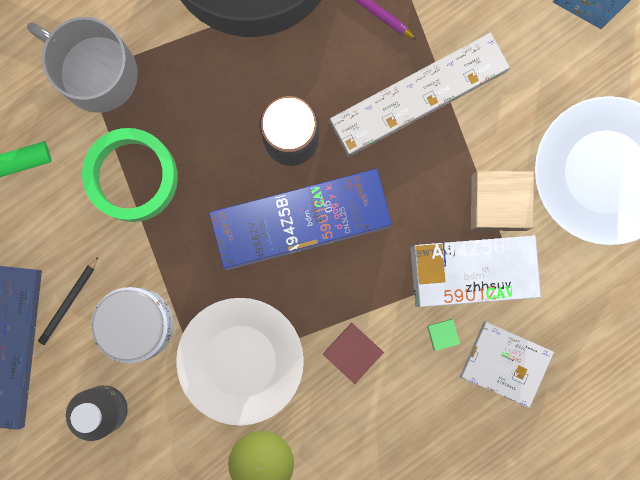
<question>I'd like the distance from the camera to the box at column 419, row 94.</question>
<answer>1.68 m</answer>
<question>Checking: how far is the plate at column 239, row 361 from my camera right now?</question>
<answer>1.70 m</answer>
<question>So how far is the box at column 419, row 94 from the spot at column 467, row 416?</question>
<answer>0.36 m</answer>
